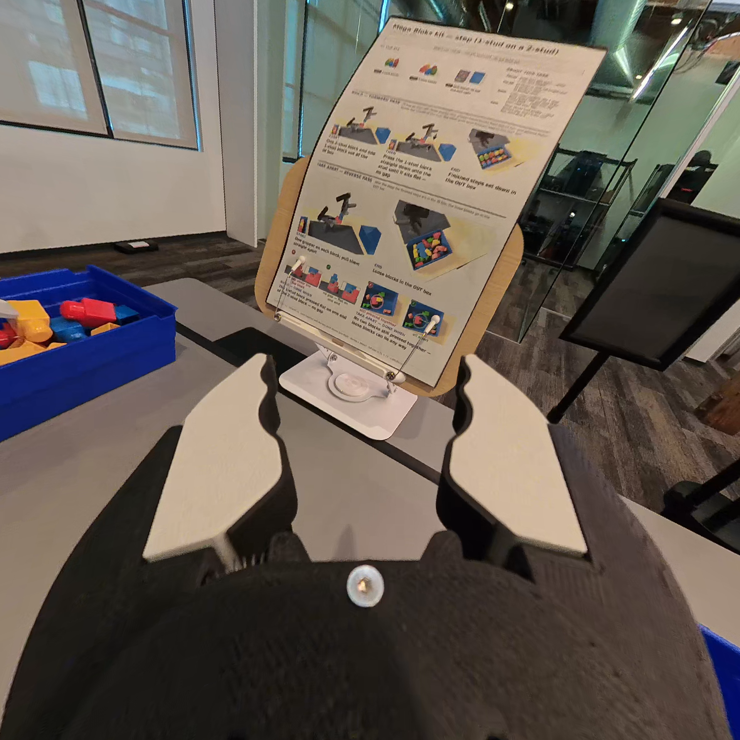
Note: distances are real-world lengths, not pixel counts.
the spot at (395, 452) to the spot at (527, 4) dist = 6.720 meters.
camera-to-spot at (527, 4) distance = 4.259 meters.
measured depth of the spot at (132, 10) = 2.110 meters.
the spot at (88, 332)–the spot at (132, 10) distance = 3.105 meters.
farther from lens, the spot at (395, 452) or the spot at (36, 604) = The spot at (395, 452).
camera depth of the spot at (658, 380) = 2.667 meters.
straight-line distance the spot at (321, 289) to the spot at (658, 380) = 3.391 meters.
